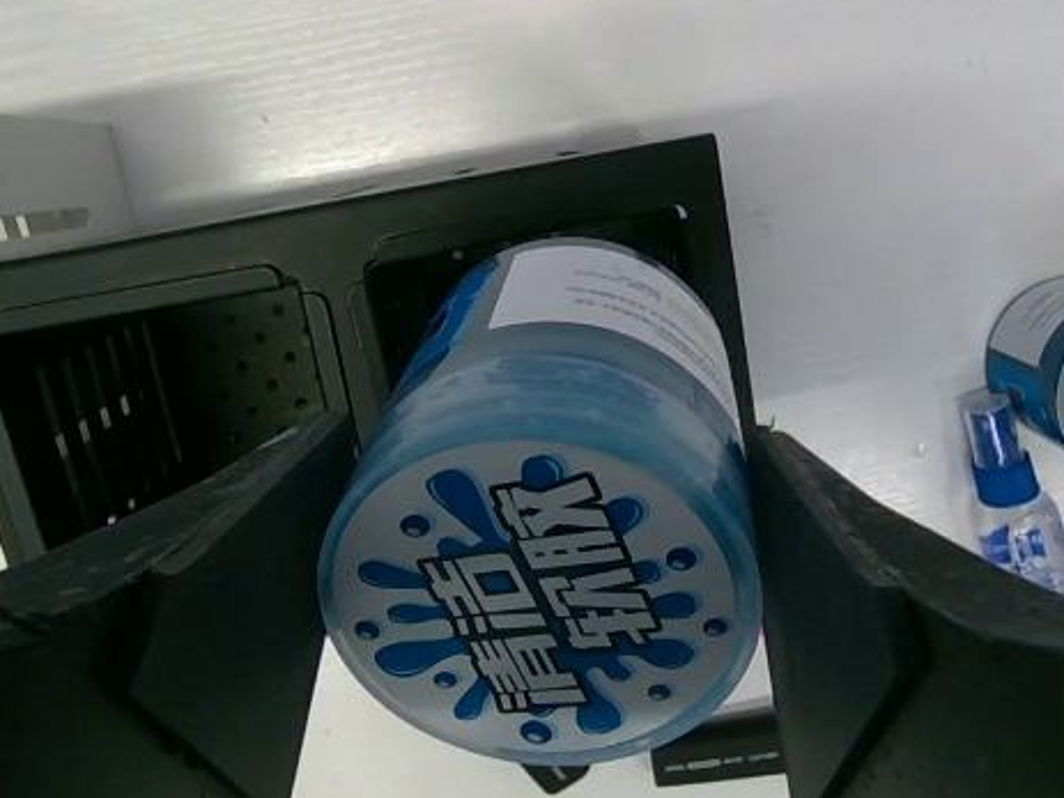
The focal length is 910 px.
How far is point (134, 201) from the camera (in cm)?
32.8
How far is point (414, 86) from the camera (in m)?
0.327
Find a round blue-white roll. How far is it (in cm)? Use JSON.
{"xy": [541, 587], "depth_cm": 12.4}
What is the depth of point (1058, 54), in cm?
33.9
